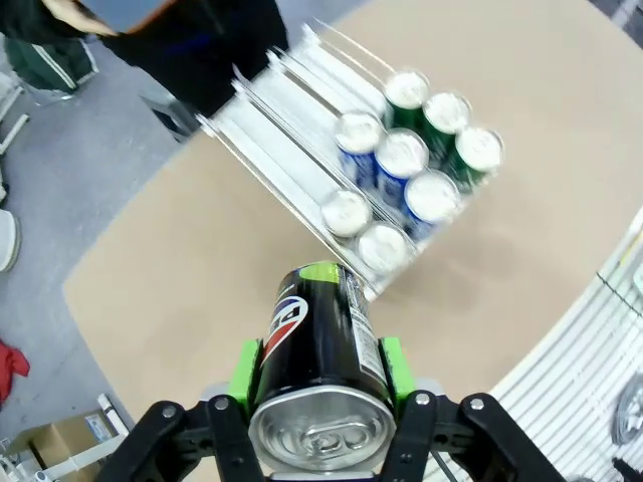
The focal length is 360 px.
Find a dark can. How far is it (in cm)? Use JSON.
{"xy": [323, 419], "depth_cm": 10.4}
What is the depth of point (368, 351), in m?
0.13
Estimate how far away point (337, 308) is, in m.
0.15
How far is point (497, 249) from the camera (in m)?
0.46
